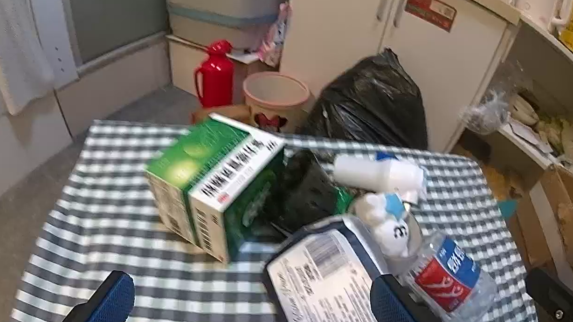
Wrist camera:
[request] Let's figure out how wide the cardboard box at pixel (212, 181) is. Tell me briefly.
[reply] My estimate is 9.1cm.
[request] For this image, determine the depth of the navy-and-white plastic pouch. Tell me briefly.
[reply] Maybe 19.7cm.
